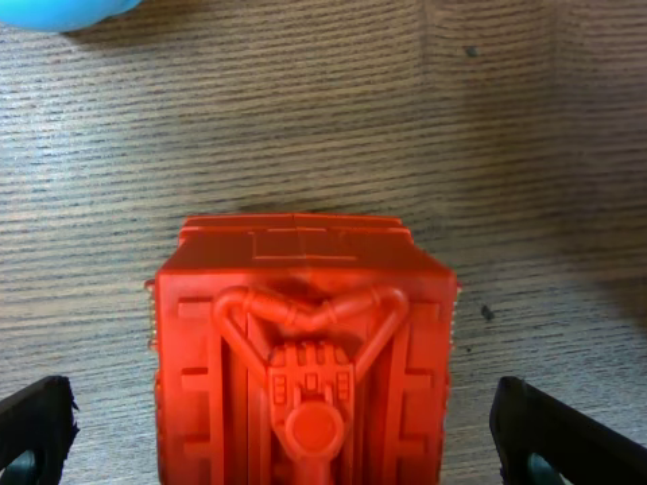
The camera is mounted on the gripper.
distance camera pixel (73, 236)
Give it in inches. Its depth is about 4.8 inches.
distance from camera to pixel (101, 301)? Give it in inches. I'd say 4.9 inches.
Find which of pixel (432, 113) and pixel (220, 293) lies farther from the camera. Pixel (432, 113), it's more distant.
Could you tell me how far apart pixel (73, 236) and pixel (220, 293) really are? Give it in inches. Somewhere around 3.4 inches.
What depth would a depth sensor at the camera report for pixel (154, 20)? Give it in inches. Maybe 4.4 inches.
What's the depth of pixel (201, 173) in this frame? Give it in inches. Estimated at 4.8 inches.
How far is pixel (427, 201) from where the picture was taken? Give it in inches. Close to 5.1 inches.
